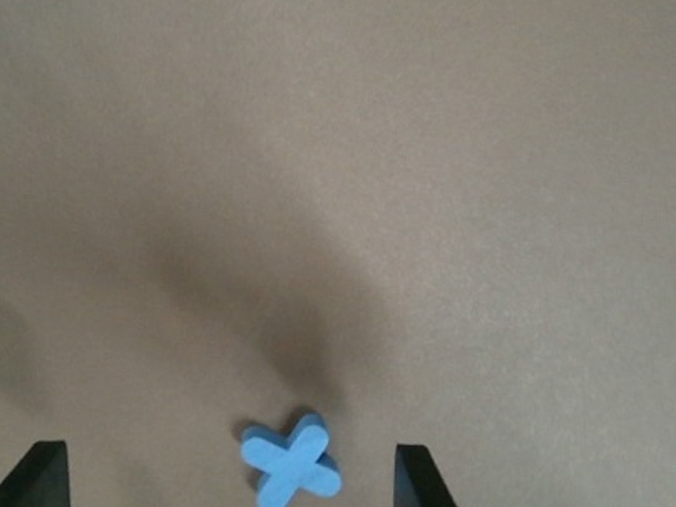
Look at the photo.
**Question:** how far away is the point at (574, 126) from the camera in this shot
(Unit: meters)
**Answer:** About 0.175 m

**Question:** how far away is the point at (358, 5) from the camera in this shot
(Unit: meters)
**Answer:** About 0.162 m

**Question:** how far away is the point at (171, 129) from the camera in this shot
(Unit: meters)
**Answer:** About 0.162 m

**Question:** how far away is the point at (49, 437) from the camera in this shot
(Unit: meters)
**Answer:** About 0.174 m

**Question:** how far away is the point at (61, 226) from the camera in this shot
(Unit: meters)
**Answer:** About 0.163 m

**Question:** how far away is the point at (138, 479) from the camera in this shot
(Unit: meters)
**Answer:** About 0.180 m

